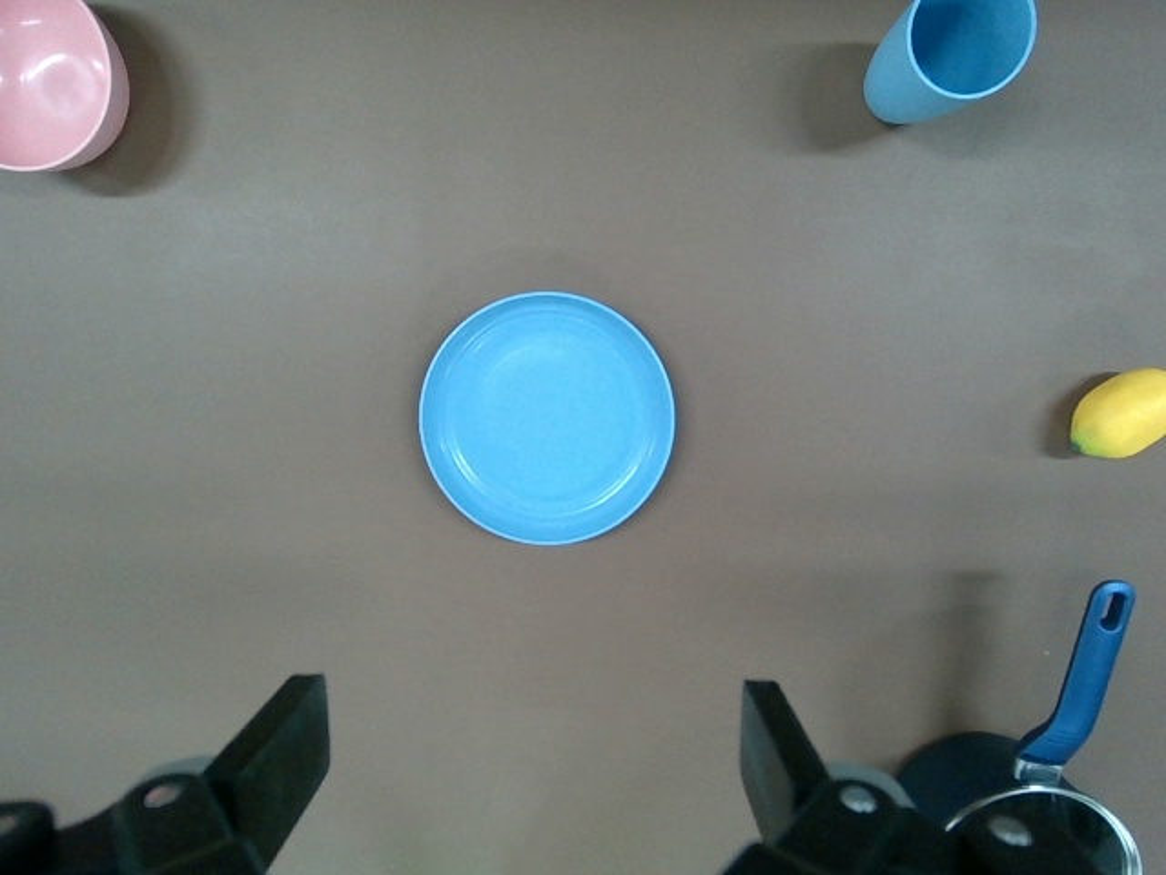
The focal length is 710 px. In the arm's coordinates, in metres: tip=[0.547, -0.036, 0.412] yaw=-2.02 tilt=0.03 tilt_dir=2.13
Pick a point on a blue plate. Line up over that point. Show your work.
Blue plate: at (545, 418)
Spot straight below the gripper: (576, 444)
Offset right in the image ≈ -0.025 m
Offset up in the image ≈ 0.021 m
Image right, in the arm's axes = (cos(yaw), sin(yaw)) = (cos(-2.02), sin(-2.02)) = (-0.434, -0.901)
Image up, in the arm's axes = (-sin(yaw), cos(yaw)) = (0.901, -0.434)
Move = offset right * image right + offset up * image up = -0.025 * (-0.434, -0.901) + 0.021 * (0.901, -0.434) = (0.030, 0.013) m
New position = tip + move = (0.547, -0.036) + (0.030, 0.013) = (0.577, -0.023) m
Distance to move = sqrt(0.030^2 + 0.013^2) = 0.033 m
Lined up before moving (within 0.02 m)? 0.033 >= 0.02, so no
